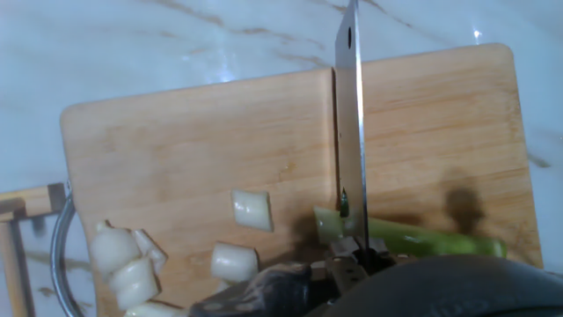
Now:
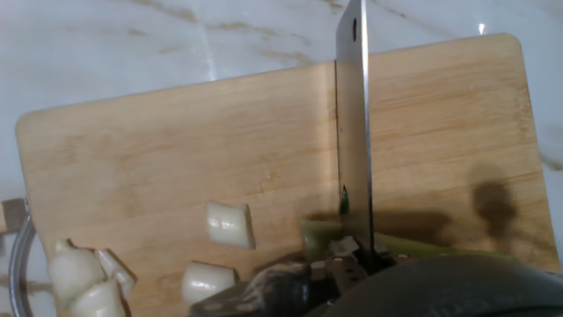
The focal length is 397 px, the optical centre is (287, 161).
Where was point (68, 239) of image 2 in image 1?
[106, 220]
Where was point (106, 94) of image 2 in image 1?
[139, 90]
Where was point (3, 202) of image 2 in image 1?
[48, 186]
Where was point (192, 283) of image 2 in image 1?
[219, 260]
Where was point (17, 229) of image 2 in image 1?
[58, 210]
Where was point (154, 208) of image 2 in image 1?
[184, 193]
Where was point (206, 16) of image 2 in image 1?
[231, 21]
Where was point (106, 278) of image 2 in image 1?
[140, 256]
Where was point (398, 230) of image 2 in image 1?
[400, 217]
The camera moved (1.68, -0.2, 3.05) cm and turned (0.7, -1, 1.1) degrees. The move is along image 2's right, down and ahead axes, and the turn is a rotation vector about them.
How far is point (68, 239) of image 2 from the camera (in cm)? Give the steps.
Same point in image 1: (106, 220)
Lens distortion: small
With the camera's turn undone = (106, 220) rotated by (-0.7, 1, -1.1) degrees = (115, 228)
Disparity in x = 115 - 68 = 47 px
Pixels from centre = 115 - 287 = -172 px
Depth = (focal length * move right - pixels from centre * move ahead) / disparity = (397 * 1.68 - (-172) * 3.05) / 47 = (666.96 - (-524.6)) / 47 = 1191.56 / 47 = 25.4 cm
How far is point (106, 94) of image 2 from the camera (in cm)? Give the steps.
Same point in image 1: (139, 90)
Lens distortion: small
With the camera's turn undone = (139, 90) rotated by (-0.7, 1, -1.1) degrees = (146, 98)
Disparity in x = 146 - 106 = 40 px
Pixels from centre = 146 - 287 = -141 px
Depth = (focal length * move right - pixels from centre * move ahead) / disparity = (397 * 1.68 - (-141) * 3.05) / 40 = (666.96 - (-430.05)) / 40 = 1097.01 / 40 = 27.4 cm
